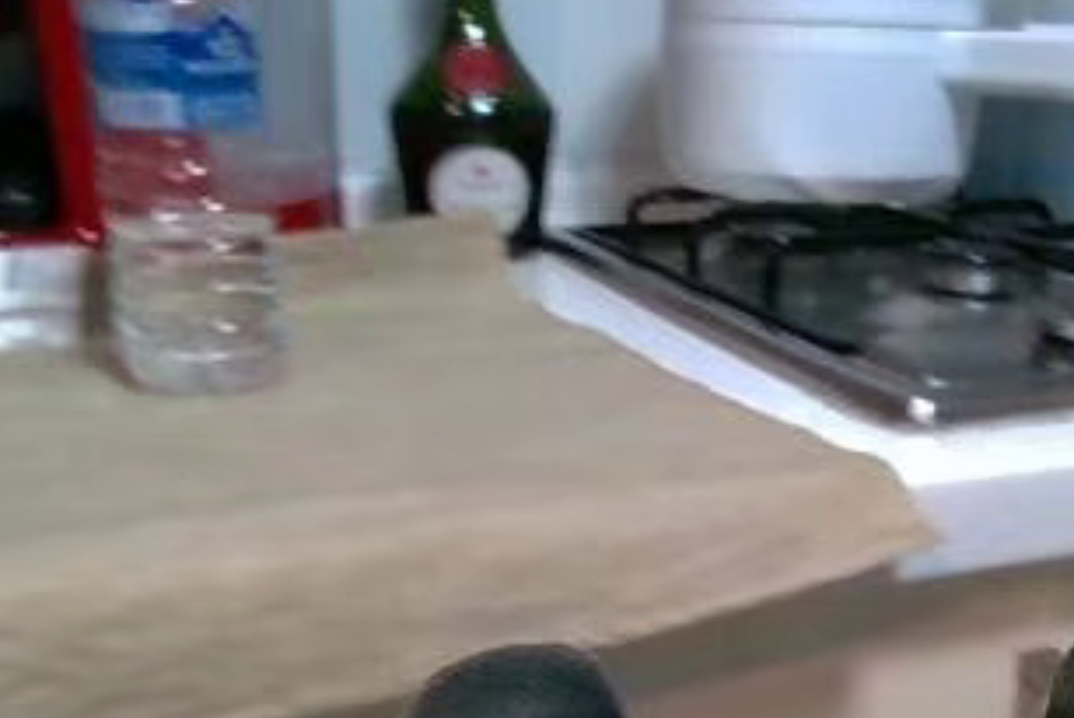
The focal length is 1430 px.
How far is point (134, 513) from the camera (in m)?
0.434
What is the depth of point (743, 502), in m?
0.473
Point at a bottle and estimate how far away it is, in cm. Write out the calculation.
Location: (169, 47)
Edge pixels: (92, 93), (255, 74)
Apparent size = sqrt((255 - 92)**2 + (93 - 74)**2) = 164 px
Actual size ~ 6.2 cm
Depth = focal length * actual size / apparent size = 1430 * 6.2 / 164 = 54.1 cm
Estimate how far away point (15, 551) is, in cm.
40.3
